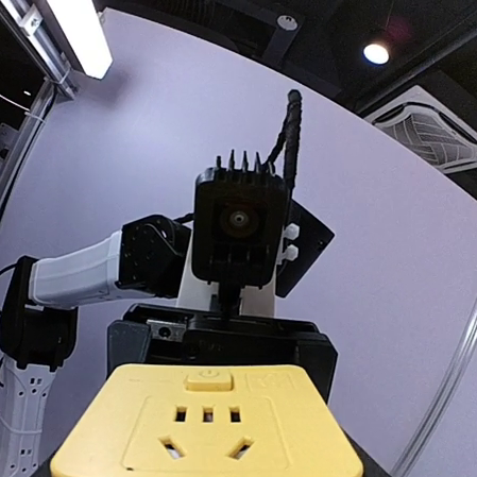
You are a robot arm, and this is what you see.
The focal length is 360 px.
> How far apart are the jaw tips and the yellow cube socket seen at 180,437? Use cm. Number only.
3.5
